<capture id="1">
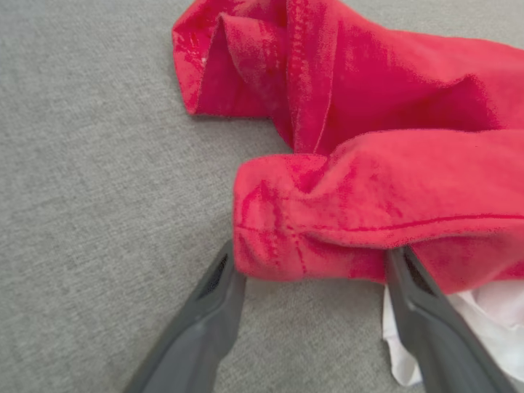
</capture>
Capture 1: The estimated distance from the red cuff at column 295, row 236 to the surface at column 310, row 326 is 6 centimetres.
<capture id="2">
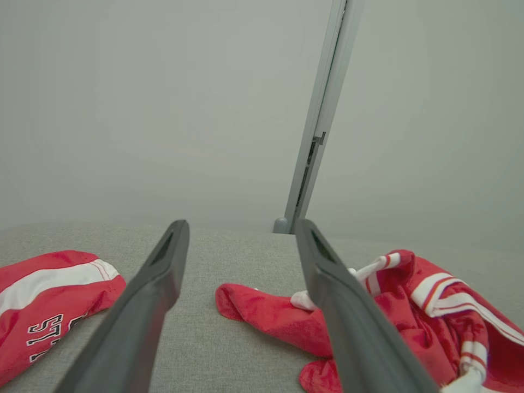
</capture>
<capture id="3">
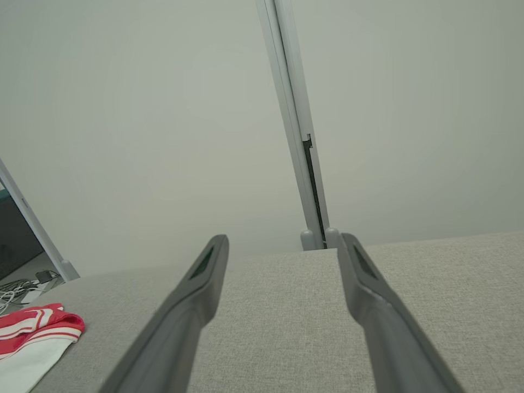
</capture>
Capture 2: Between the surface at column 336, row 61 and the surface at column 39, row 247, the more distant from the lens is the surface at column 336, row 61.
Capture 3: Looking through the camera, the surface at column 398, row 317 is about 7 centimetres away.
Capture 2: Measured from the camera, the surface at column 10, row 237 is 36 centimetres away.
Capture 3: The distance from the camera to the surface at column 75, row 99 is 79 centimetres.
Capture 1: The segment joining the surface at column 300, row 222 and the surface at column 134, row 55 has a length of 15 centimetres.
